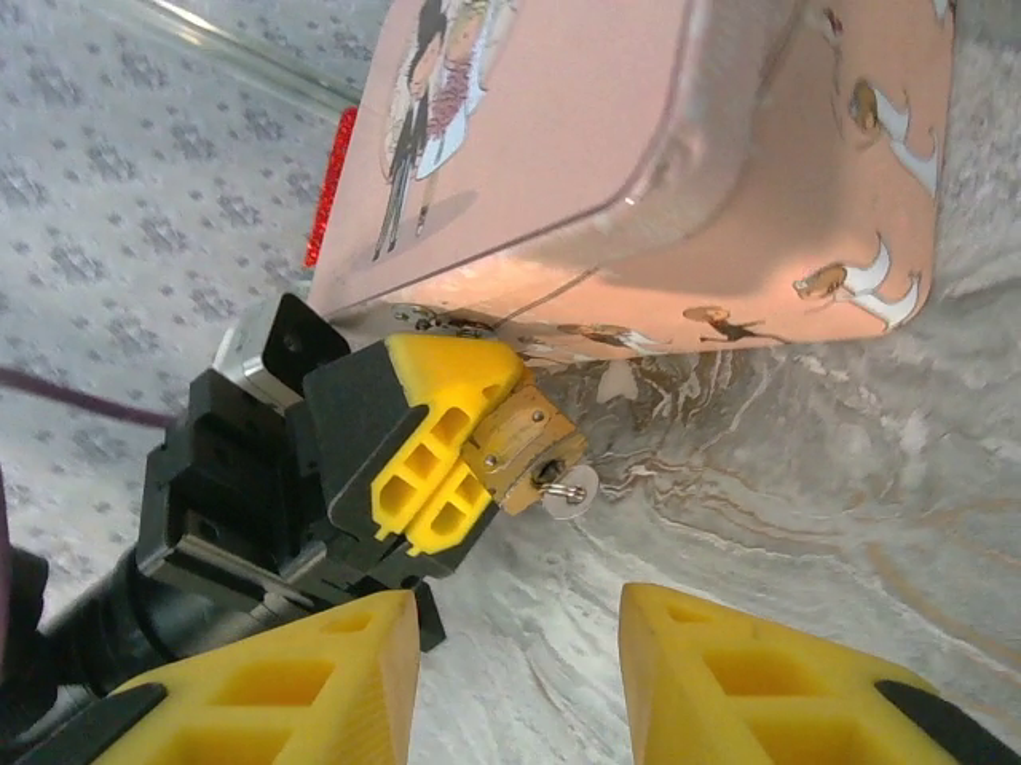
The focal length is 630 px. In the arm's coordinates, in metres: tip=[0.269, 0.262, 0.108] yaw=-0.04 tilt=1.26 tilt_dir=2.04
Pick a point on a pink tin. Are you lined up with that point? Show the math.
Pink tin: at (638, 144)
Going straight down, the gripper lands at: (866, 654)
Error right in the picture ≈ 0.034 m, ignoring height (the point only appears left of the landing spot because of the viewpoint)
Error up in the picture ≈ 0.073 m
Picture right, in the arm's axes = (cos(yaw), sin(yaw)) = (cos(-0.04), sin(-0.04)) = (0.999, -0.040)
Picture up, in the arm's axes = (-sin(yaw), cos(yaw)) = (0.040, 0.999)
Move = error right × picture right + error up × picture up = 0.034 × (0.999, -0.040) + 0.073 × (0.040, 0.999) = (0.037, 0.072) m
New position = tip + move = (0.269, 0.262) + (0.037, 0.072) = (0.306, 0.334) m
Distance to move = √(0.037² + 0.072²) = 0.081 m
Lined up (within 0.02 m)? 0.081 ≥ 0.02, so no
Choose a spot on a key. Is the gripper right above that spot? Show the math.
Key: at (562, 488)
Going straight down, the gripper lands at: (866, 654)
Error right in the picture ≈ -0.038 m
Error up in the picture ≈ 0.042 m
Picture right, in the arm's axes = (cos(yaw), sin(yaw)) = (cos(-0.04), sin(-0.04)) = (0.999, -0.040)
Picture up, in the arm's axes = (-sin(yaw), cos(yaw)) = (0.040, 0.999)
Move = error right × picture right + error up × picture up = -0.038 × (0.999, -0.040) + 0.042 × (0.040, 0.999) = (-0.036, 0.043) m
New position = tip + move = (0.269, 0.262) + (-0.036, 0.043) = (0.233, 0.305) m
Distance to move = √((-0.036)² + 0.043²) = 0.056 m
Lined up (within 0.02 m)? 0.056 ≥ 0.02, so no
